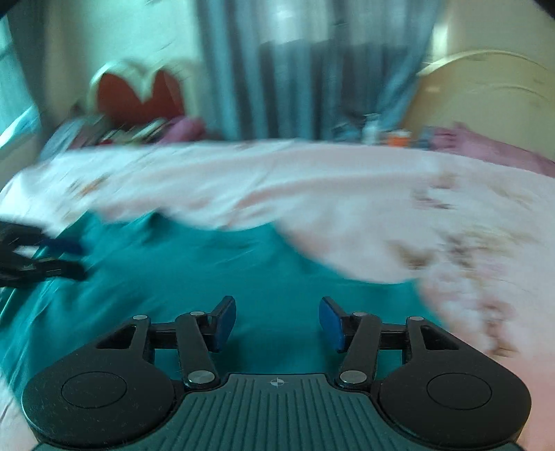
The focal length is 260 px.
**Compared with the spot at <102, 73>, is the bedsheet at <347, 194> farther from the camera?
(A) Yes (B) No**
B

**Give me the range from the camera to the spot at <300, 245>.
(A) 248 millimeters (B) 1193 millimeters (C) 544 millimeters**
A

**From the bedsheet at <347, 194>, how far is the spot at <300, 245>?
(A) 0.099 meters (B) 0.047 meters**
A

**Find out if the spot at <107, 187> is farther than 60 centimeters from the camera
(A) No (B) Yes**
A

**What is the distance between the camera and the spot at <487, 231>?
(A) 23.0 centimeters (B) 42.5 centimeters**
A

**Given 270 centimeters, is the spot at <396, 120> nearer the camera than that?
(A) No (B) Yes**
B

